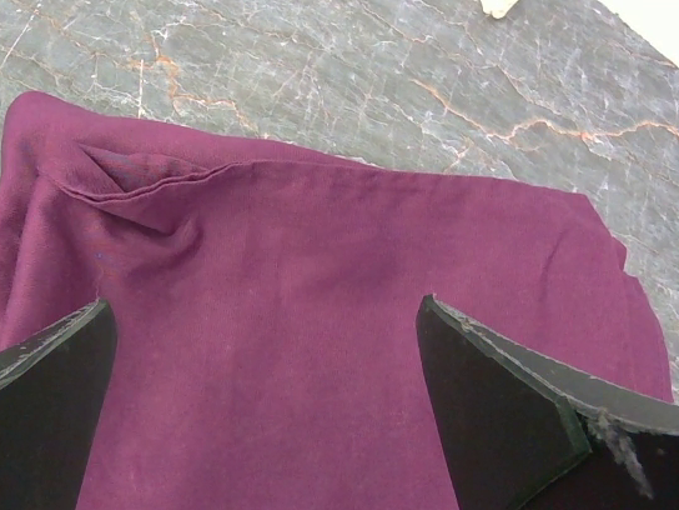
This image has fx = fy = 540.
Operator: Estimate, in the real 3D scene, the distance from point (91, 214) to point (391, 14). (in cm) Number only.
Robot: 27.8
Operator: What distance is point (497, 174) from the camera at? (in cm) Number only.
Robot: 38.2
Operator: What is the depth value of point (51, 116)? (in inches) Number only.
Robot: 8.6
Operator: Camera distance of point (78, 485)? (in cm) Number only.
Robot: 11.4
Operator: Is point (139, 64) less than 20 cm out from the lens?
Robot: no
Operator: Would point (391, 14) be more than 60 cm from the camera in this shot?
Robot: no
